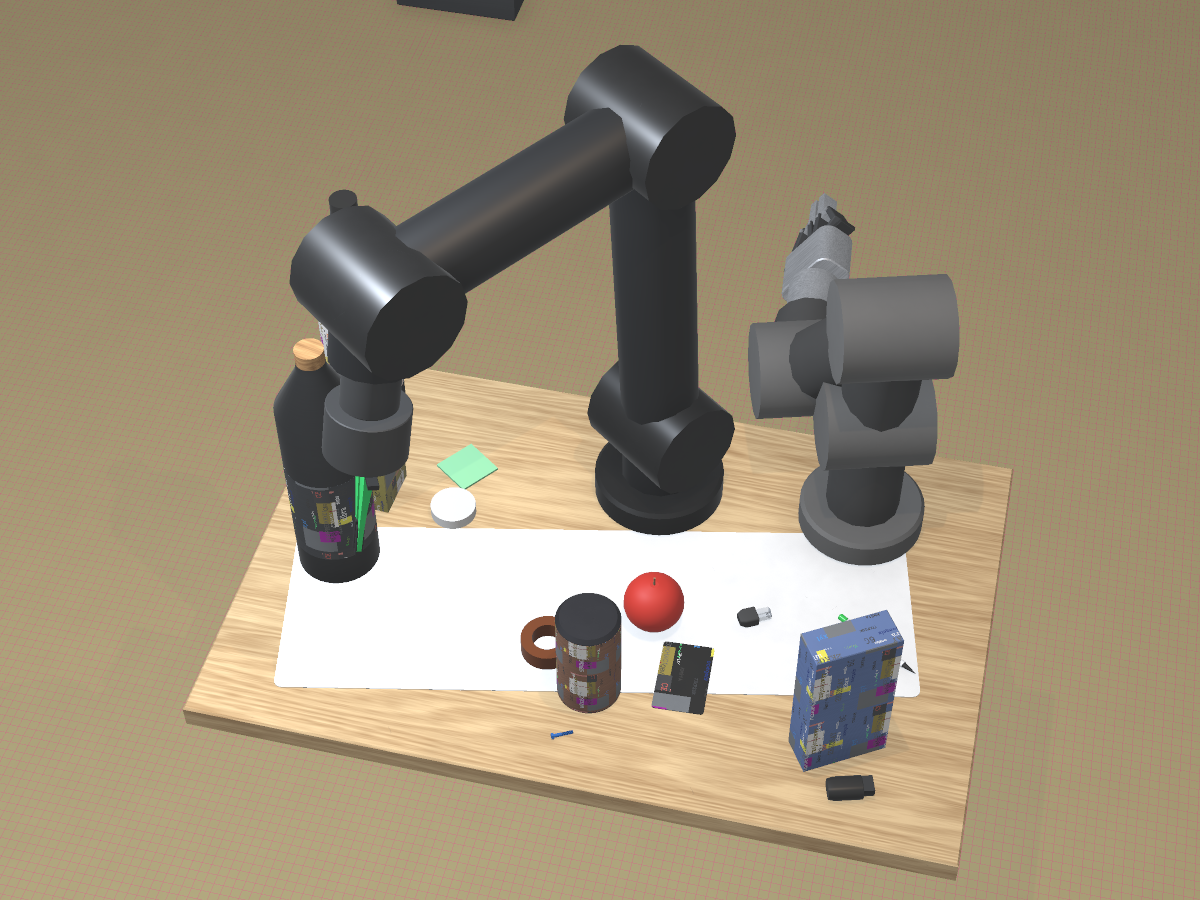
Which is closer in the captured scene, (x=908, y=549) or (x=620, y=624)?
(x=620, y=624)

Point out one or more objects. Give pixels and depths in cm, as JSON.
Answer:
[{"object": "cap", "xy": [453, 508], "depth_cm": 222.8}, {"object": "tile", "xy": [467, 467], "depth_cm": 228.4}]

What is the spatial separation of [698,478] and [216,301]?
164.1 cm

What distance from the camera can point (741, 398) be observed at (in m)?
3.426

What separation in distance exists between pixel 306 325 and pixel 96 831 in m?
1.050

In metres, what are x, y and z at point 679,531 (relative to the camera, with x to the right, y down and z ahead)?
(0.087, 0.090, 2.213)

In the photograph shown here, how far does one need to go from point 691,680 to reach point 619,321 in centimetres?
37.8

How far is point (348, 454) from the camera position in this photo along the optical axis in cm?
184.4

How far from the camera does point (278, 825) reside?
285.9 cm

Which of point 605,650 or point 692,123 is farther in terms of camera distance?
point 605,650

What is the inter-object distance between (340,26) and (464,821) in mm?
1933

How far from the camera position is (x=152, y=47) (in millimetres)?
4104

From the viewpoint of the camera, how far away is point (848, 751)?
2009mm

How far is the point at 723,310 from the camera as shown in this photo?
11.723ft

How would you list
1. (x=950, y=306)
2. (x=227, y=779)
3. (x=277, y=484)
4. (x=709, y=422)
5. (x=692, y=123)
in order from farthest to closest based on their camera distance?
(x=277, y=484)
(x=227, y=779)
(x=709, y=422)
(x=950, y=306)
(x=692, y=123)

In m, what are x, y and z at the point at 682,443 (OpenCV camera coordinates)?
(0.087, -0.007, 2.122)

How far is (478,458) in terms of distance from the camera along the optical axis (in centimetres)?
229.3

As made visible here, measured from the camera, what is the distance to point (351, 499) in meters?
2.087
